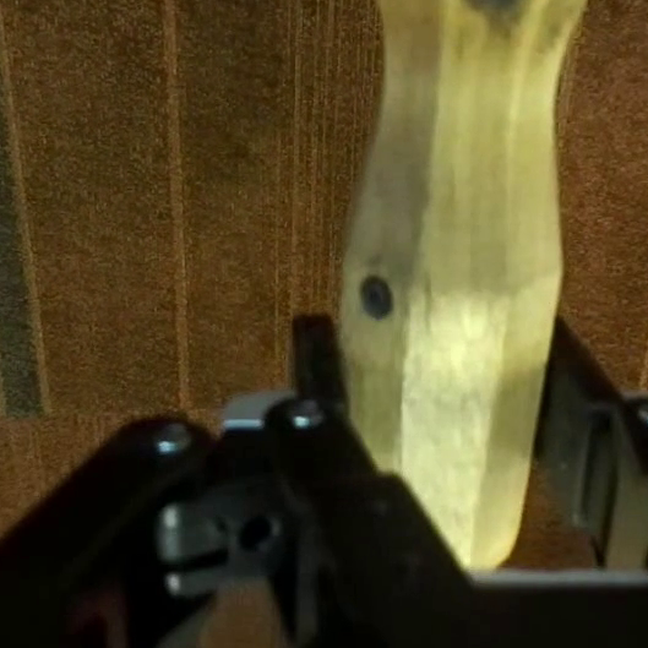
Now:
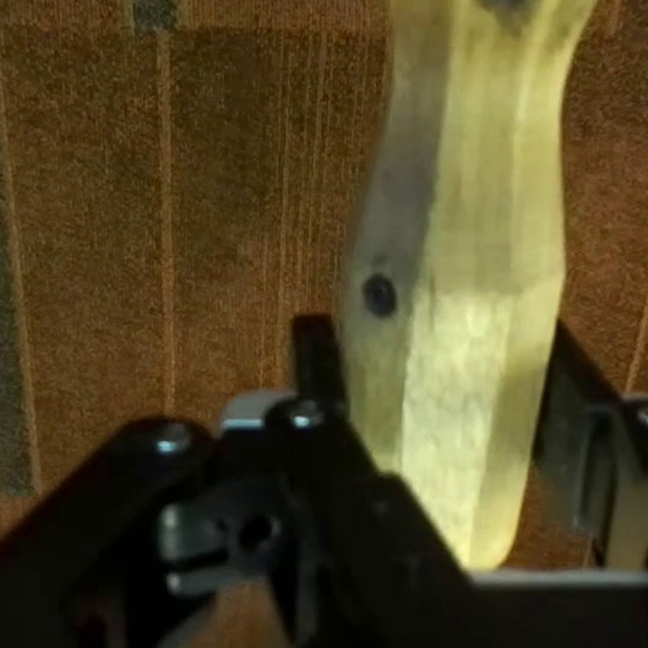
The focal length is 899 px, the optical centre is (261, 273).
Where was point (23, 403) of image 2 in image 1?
[29, 318]
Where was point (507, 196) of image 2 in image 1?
moved
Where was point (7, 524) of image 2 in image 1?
[16, 449]
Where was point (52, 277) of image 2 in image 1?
[54, 180]
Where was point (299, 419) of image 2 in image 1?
on the gripper
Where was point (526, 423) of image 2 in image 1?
on the gripper
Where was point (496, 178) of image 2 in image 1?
moved
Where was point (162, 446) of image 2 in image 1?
on the gripper
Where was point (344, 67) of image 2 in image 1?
out of view
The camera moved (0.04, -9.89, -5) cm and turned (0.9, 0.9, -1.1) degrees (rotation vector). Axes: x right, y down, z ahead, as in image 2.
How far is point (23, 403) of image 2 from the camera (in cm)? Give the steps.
Same point in image 1: (29, 318)
Lens distortion: small
Corrected for the turn = (29, 318) rotated by (-0.9, -0.9, 1.1) degrees = (13, 328)
Parallax in y = 328 - 403 = -75 px
Pixels from centre = 328 - 273 = 55 px
Depth = (focal length * move down - pixels from centre * move ahead) / parallax = (899 * (-9.89) - 55 * (-5)) / (-75) = (-8891.11 - (-275)) / (-75) = -8616.11 / (-75) = 114.9 cm
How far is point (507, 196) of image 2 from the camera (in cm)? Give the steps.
Same point in image 1: it moved, so can't triangulate
Depth: about 12.8 cm
